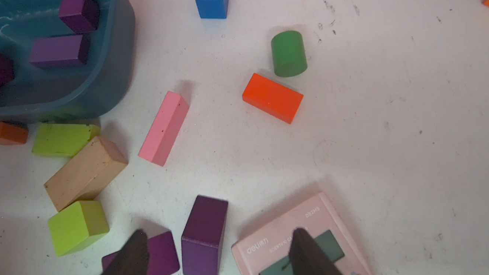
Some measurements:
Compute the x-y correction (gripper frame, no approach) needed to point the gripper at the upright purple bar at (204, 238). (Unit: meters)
In gripper coordinates, pointing the fingers straight at the upright purple bar at (204, 238) calls for a shift of 0.011 m to the left and 0.082 m down.
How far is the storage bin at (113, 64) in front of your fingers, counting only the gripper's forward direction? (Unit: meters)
Roughly 0.154 m.
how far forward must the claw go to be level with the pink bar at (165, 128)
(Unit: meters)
0.125 m in the pointing direction.
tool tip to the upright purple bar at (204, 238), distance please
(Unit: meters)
The upright purple bar at (204, 238) is 0.104 m away.
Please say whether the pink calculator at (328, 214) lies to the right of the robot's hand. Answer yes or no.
Yes
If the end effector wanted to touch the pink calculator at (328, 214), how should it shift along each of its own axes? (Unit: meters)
In gripper coordinates, the offset from the fingertips to the pink calculator at (328, 214) is 0.083 m to the right, 0.068 m down and 0.072 m forward.
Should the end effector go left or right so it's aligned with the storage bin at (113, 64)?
Left, no doubt.
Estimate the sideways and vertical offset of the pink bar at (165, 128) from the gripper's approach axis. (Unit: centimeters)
The alignment correction needed for the pink bar at (165, 128) in the gripper's own frame is 4.8 cm to the left and 3.0 cm down.
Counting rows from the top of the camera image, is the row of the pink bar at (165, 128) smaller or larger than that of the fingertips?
The row number is smaller for the pink bar at (165, 128).
